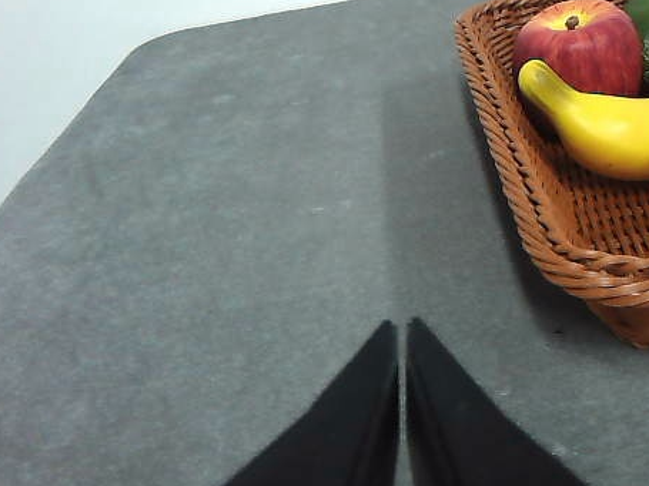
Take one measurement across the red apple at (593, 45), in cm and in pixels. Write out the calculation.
Physical size ≈ 6.3 cm
Endpoints: (521, 31), (640, 55)
Apparent size = √((640 - 521)² + (55 - 31)²) = 121 px
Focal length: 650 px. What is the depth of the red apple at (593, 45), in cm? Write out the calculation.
Distance = focal length × physical size / apparent size = 650 × 6.3 / 121 = 33.8 cm
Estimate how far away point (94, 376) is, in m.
0.289
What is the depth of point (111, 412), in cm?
27.1
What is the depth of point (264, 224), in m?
0.369
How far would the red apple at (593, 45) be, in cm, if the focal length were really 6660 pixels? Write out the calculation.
Distance = focal length × physical size / apparent size = 6660 × 6.3 / 121 = 346.8 cm
